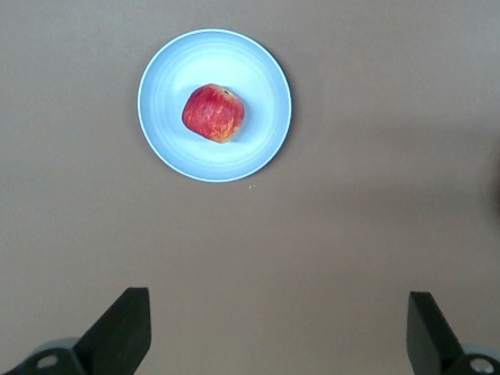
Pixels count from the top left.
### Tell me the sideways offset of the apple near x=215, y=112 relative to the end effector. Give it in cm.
Left by 10.0 cm.

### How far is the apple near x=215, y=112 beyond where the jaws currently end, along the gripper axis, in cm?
Around 36.5 cm.

